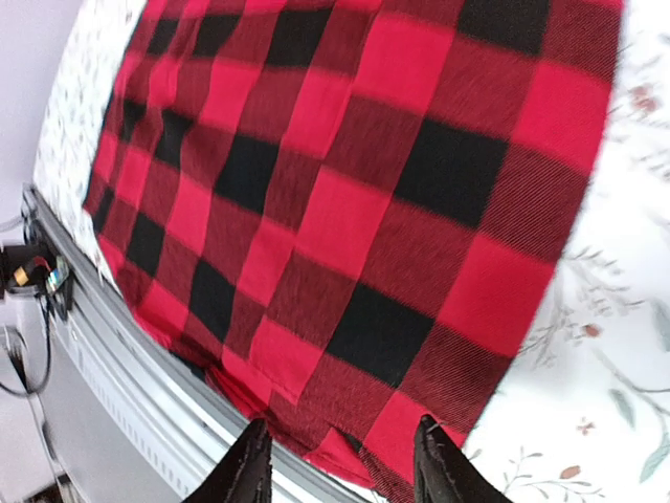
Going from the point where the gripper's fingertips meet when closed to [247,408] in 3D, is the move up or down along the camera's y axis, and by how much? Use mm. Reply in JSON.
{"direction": "down", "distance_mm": 38}

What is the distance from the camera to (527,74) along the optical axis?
0.399 ft

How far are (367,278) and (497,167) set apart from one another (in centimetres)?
7.3

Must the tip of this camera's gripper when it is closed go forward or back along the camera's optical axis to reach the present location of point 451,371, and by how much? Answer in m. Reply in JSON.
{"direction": "forward", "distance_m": 0.043}

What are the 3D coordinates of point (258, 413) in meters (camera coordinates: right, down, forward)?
(-0.045, 0.094, 0.187)

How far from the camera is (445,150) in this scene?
140 mm

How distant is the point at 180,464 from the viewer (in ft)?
0.803

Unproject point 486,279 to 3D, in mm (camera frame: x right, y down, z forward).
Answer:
(59, 12, 132)

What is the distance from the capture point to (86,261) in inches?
12.15

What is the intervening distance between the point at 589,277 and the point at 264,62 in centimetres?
19.6

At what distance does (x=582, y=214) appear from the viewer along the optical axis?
119mm

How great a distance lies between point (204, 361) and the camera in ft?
0.663

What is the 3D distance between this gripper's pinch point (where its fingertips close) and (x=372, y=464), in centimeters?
8.1

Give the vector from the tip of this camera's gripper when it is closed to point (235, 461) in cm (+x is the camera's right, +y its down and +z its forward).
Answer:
(-2.4, -0.4, -2.5)

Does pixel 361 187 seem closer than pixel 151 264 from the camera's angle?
Yes

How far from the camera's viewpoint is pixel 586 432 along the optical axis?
0.116 m

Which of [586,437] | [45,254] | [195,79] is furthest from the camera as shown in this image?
[45,254]

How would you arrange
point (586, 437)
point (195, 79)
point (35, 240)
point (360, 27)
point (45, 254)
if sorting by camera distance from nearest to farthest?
point (586, 437)
point (360, 27)
point (195, 79)
point (45, 254)
point (35, 240)

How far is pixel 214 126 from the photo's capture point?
0.202m

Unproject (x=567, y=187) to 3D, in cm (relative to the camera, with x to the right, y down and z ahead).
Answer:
(8.9, -2.4, 11.7)

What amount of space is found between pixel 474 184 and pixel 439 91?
44 mm

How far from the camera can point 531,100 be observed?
0.122 m

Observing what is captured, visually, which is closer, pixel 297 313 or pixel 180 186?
pixel 297 313

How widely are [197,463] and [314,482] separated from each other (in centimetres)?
11.3

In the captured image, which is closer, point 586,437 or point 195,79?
point 586,437

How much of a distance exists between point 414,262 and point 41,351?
60.7 cm

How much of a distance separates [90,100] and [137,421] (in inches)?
13.35
